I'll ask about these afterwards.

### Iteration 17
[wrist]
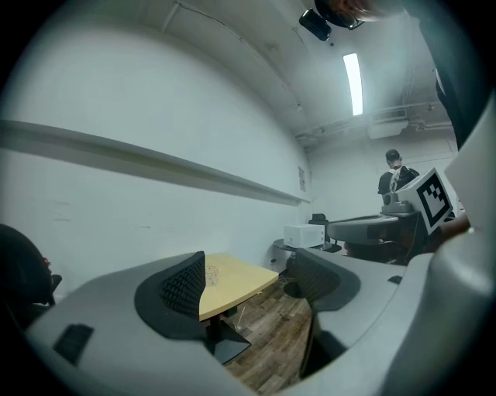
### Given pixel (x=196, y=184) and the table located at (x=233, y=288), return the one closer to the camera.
the table located at (x=233, y=288)

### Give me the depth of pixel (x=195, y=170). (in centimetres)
94cm


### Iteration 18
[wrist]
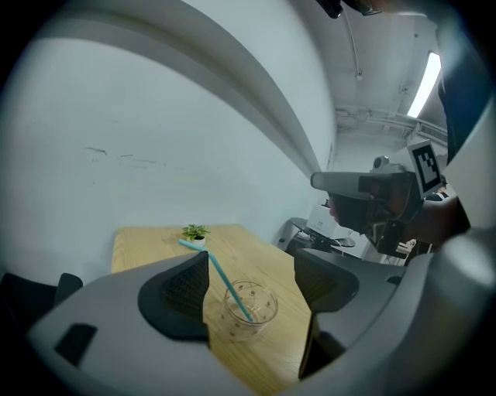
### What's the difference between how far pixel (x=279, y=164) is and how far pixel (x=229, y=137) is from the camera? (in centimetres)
40cm

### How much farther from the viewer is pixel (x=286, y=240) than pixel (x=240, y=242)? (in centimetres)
124cm


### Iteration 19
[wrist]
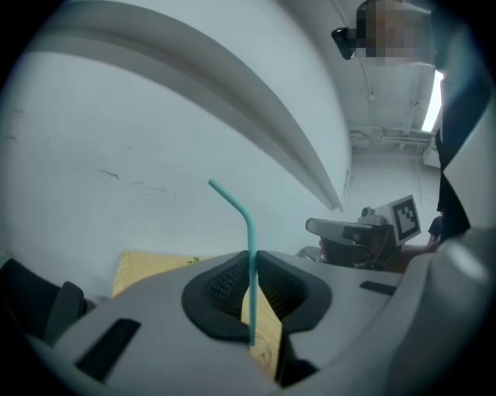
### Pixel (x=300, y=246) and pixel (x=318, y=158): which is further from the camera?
pixel (x=300, y=246)

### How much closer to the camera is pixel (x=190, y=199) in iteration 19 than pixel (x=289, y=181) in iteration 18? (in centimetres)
73cm

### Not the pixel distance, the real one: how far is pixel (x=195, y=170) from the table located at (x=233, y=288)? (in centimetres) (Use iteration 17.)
90cm

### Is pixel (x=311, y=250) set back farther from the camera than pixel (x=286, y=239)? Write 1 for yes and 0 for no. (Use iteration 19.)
1

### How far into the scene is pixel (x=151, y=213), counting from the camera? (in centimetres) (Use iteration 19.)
33cm

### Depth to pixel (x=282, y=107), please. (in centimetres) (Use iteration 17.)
179cm

